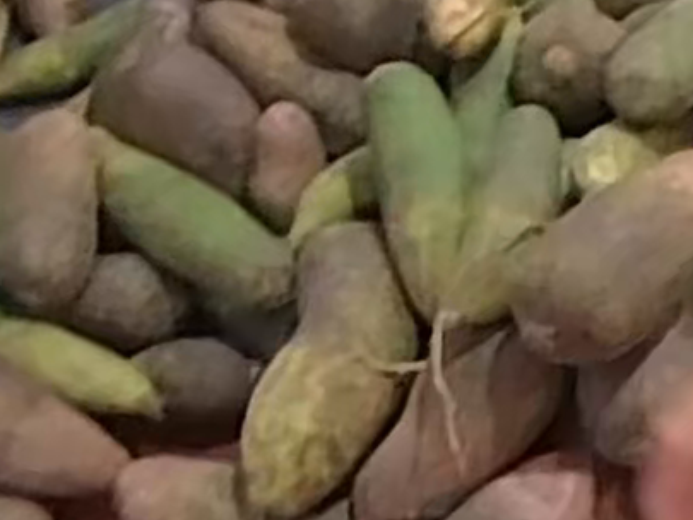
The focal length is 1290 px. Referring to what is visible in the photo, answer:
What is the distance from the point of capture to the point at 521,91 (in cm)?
80.9

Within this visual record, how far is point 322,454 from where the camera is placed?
69.3 cm

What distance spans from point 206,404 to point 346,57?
255mm

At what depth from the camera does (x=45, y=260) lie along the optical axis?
822 millimetres

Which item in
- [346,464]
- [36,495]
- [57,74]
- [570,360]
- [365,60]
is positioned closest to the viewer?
[570,360]

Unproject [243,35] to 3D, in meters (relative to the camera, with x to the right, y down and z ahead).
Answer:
(-0.070, -0.156, 0.919)

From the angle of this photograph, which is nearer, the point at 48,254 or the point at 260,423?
the point at 260,423

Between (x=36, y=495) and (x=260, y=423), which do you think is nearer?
(x=260, y=423)

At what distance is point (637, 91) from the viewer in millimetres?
723

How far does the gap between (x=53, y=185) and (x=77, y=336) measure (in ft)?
0.314

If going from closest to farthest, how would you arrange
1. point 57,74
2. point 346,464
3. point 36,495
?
1. point 346,464
2. point 36,495
3. point 57,74

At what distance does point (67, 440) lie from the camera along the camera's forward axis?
782 mm

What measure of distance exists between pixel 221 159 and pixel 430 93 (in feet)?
0.554

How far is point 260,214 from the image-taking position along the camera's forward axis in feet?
2.840

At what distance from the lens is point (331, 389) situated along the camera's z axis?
0.697m

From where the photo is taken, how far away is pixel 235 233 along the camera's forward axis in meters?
0.818

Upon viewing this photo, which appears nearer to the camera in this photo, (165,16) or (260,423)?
(260,423)

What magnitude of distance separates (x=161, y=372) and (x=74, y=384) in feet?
0.176

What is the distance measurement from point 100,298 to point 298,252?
0.134 metres

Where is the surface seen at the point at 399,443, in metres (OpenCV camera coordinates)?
(0.029, 0.099, 0.698)

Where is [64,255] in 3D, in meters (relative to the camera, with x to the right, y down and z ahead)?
(-0.172, -0.002, 0.827)

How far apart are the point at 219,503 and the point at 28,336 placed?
0.173 metres

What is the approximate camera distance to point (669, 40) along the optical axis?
2.466ft
